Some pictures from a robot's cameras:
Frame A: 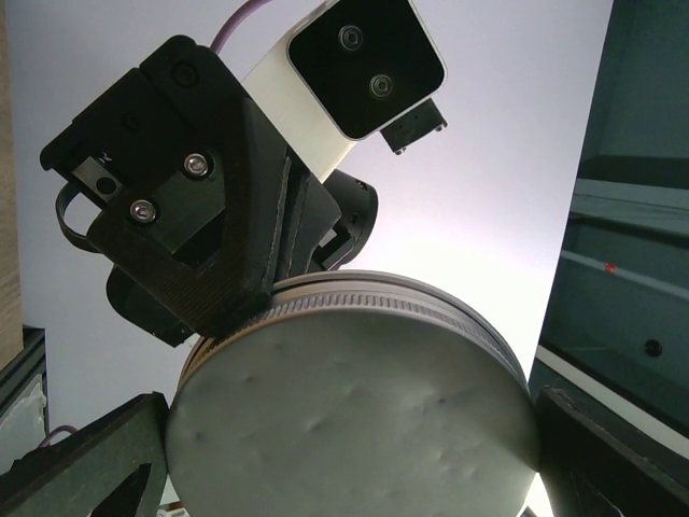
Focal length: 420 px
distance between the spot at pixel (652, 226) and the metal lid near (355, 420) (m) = 2.527
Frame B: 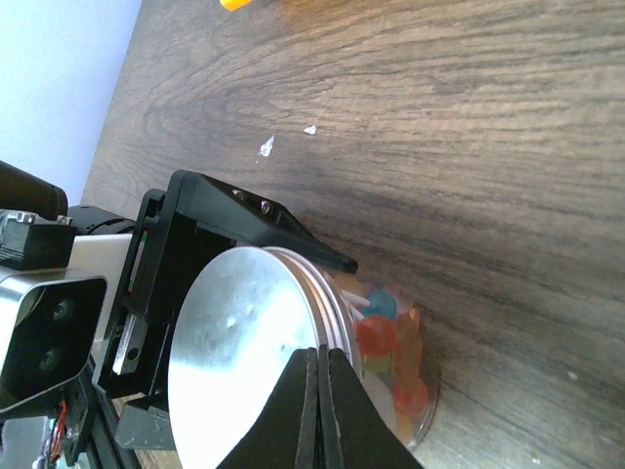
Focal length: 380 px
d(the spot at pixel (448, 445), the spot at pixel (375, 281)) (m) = 0.067
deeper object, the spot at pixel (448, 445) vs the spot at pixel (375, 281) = spot at pixel (375, 281)
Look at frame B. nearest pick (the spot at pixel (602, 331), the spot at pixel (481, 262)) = spot at pixel (602, 331)
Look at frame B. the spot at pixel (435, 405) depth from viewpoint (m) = 0.139
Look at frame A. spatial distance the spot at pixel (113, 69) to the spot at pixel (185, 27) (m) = 0.116
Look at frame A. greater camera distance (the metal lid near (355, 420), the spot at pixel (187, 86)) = spot at pixel (187, 86)
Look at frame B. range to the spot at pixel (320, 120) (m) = 0.222
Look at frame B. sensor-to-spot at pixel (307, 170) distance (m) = 0.222
